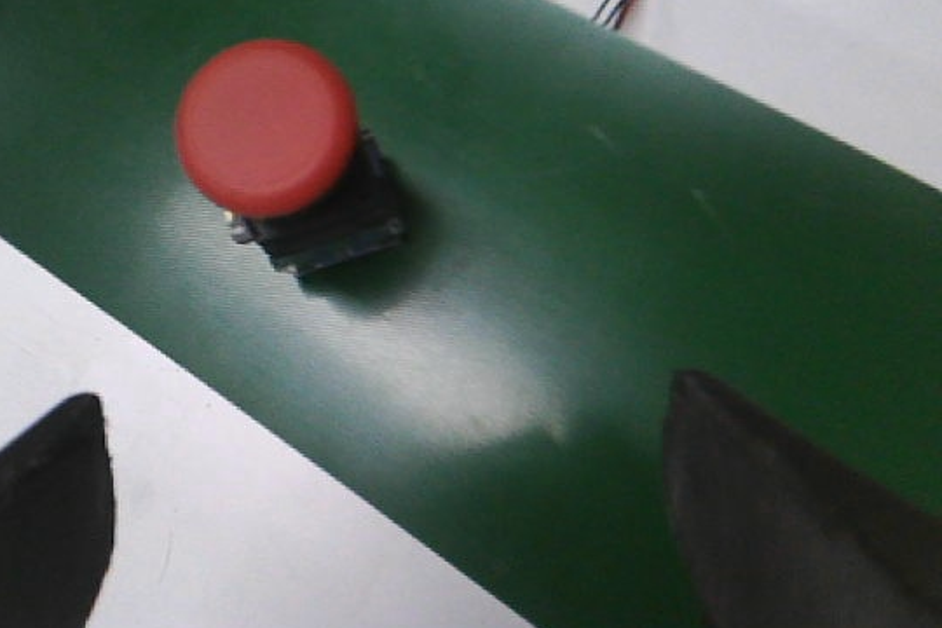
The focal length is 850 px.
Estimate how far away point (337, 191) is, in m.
0.18
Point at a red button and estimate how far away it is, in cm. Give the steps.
Location: (266, 124)
Endpoints: (177, 129), (356, 129)
Span in pixels = 356 - 177 = 179 px
Physical span ≈ 3.3 cm
Distance = focal length * physical span / span in pixels = 850 * 3.3 / 179 = 15.7 cm
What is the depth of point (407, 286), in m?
0.23
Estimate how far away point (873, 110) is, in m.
0.29
